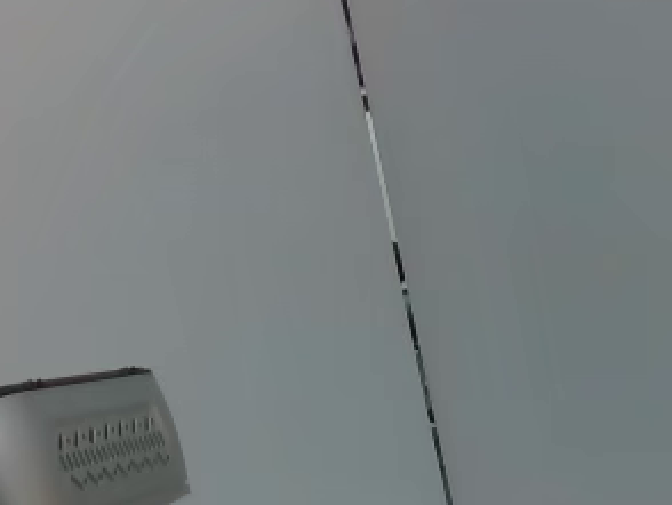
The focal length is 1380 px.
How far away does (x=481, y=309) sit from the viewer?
0.94 metres

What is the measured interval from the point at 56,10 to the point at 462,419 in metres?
0.39

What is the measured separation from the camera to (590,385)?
840mm

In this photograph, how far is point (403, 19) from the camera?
972mm

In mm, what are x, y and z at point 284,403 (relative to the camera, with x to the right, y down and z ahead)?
(-36, 106, 972)

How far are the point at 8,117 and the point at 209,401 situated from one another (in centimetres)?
22.3

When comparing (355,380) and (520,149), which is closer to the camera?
(520,149)

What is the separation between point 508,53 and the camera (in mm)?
868

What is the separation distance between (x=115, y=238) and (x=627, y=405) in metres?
0.36

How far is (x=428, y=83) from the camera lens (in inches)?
37.56

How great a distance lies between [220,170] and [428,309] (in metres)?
0.18

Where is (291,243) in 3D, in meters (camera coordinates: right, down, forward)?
(-0.031, -0.006, 0.991)

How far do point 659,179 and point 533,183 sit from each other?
4.65 inches

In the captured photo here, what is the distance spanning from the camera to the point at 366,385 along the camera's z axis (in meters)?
1.00

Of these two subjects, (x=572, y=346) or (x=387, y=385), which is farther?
(x=387, y=385)

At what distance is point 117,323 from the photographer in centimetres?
93.2

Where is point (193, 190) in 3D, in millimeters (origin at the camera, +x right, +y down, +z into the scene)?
(-97, -41, 967)

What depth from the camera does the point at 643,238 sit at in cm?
77.7

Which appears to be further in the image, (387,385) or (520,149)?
(387,385)

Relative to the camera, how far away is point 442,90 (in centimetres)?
94.1

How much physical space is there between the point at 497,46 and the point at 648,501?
29.9cm
